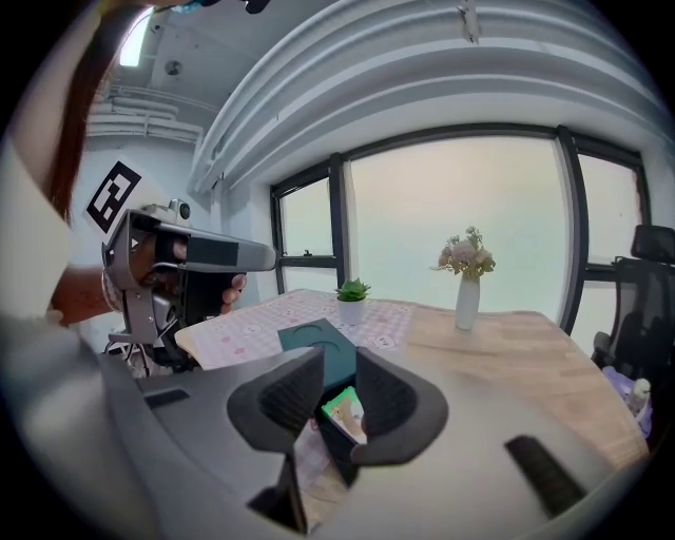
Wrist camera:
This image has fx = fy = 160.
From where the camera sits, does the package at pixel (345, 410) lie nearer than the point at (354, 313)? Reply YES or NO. YES
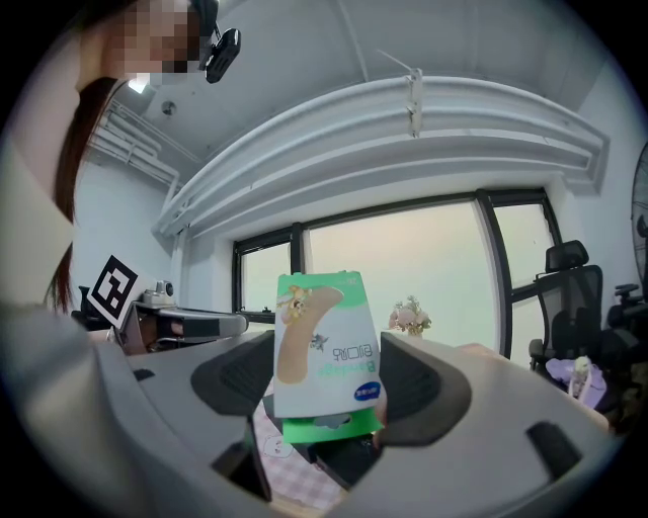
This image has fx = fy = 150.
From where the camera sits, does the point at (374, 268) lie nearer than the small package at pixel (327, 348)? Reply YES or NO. NO
